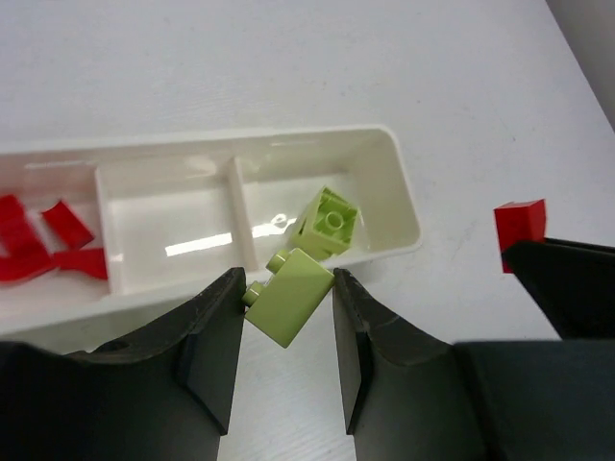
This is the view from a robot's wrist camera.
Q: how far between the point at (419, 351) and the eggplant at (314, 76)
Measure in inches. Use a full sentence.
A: I can't answer that: there isn't an eggplant in the photo.
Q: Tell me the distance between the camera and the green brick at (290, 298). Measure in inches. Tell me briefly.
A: Maybe 5.3 inches.
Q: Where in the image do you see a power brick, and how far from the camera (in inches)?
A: I don't see a power brick.
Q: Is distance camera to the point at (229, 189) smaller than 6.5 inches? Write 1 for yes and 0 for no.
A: 0
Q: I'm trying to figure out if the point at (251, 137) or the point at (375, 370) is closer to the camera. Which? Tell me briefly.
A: The point at (375, 370) sits closer.
